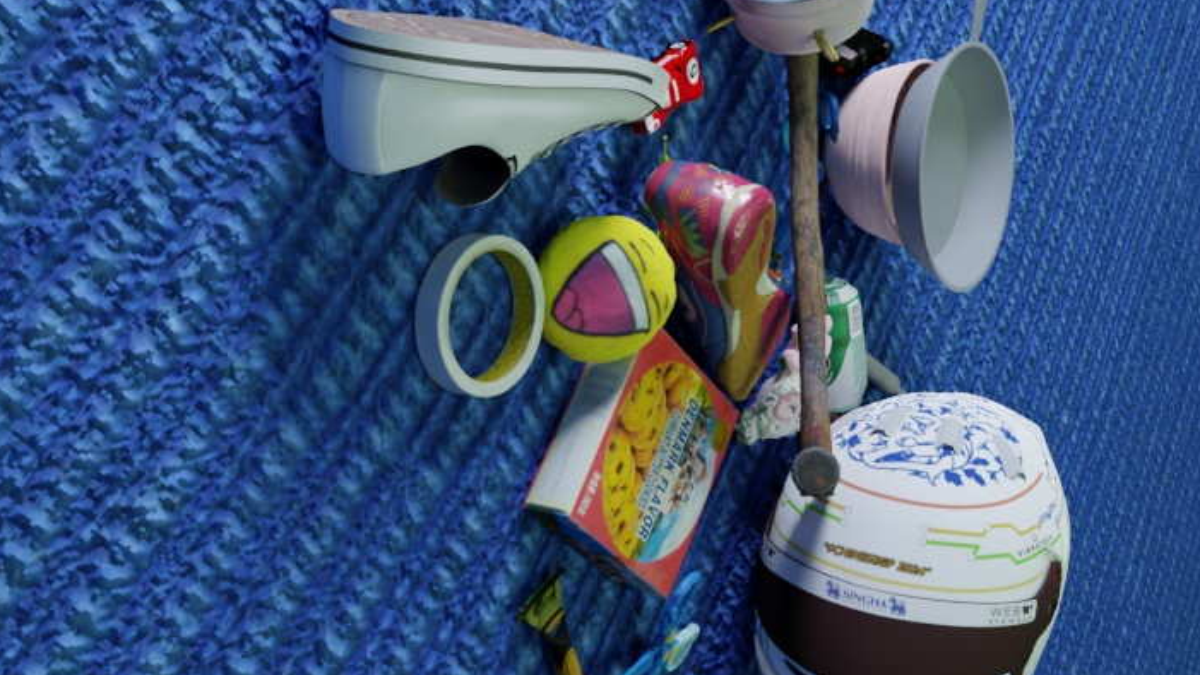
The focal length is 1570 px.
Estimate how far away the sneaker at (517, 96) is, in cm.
86.4
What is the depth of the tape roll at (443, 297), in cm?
90.7
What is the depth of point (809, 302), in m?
1.09
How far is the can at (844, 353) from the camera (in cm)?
125.9
